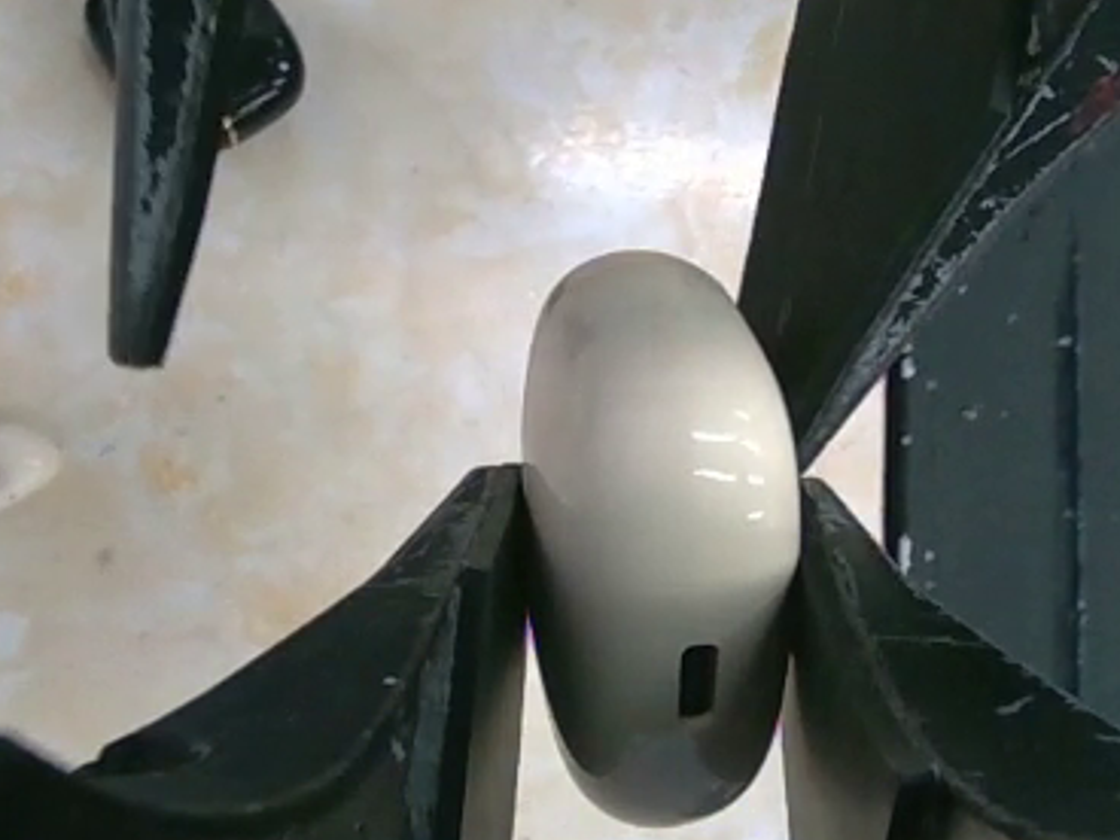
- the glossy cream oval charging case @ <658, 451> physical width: 23 mm
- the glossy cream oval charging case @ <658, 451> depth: 109 mm
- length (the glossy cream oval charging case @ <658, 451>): 53 mm
